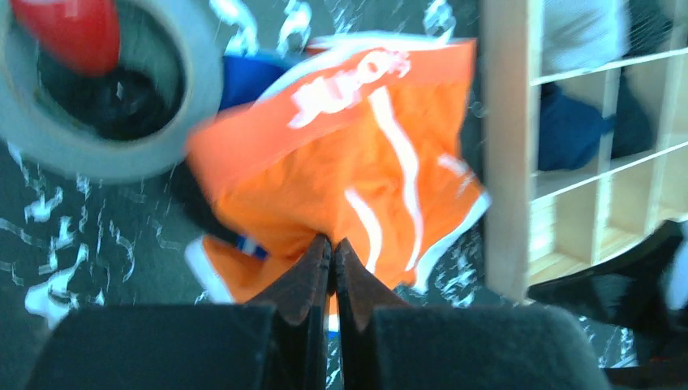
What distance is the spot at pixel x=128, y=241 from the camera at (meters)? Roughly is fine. 0.23
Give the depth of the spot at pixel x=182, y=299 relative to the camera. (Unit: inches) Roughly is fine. 10
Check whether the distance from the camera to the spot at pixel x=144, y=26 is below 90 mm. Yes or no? No.
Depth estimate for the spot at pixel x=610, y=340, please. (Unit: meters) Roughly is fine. 0.56
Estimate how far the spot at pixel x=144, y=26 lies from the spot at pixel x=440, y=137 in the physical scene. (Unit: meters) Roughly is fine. 0.21
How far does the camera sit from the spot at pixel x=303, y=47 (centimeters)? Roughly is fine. 25
